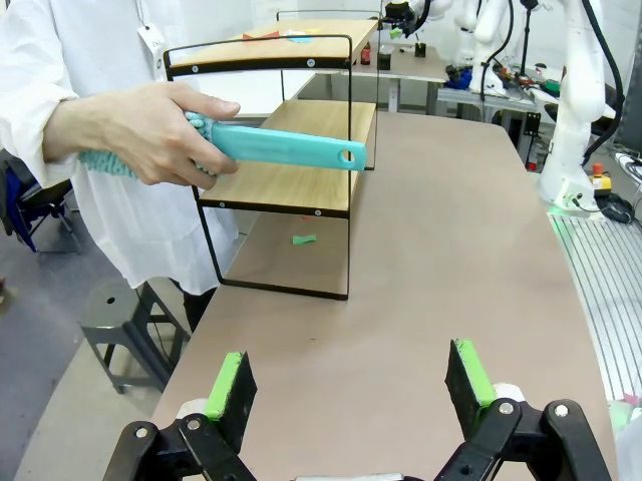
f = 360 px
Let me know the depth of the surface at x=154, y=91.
approx. 27.9 cm

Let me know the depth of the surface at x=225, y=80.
approx. 148.6 cm

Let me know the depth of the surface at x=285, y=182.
approx. 48.2 cm

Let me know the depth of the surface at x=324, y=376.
approx. 43.9 cm

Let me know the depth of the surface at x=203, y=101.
approx. 28.3 cm

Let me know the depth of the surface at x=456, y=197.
approx. 73.5 cm

